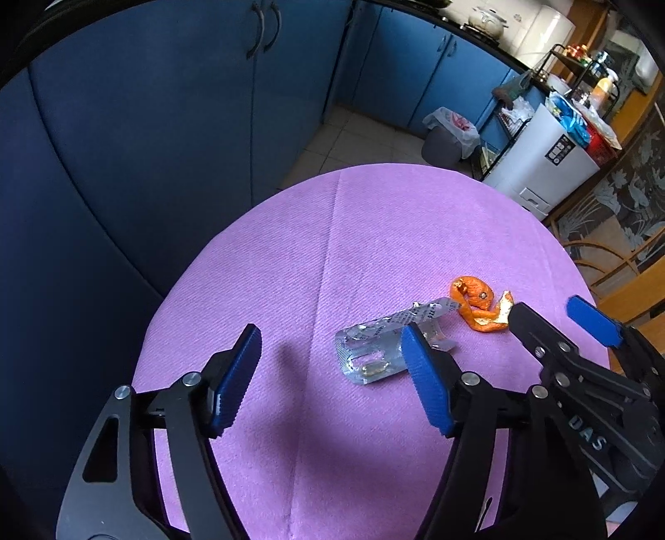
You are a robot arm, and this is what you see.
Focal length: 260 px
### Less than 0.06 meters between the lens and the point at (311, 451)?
No.

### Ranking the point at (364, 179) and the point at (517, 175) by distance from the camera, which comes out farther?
The point at (517, 175).

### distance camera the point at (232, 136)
Approximately 0.378 meters.

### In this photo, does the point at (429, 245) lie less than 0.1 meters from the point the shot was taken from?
No.

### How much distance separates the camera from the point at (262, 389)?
Approximately 0.116 meters.

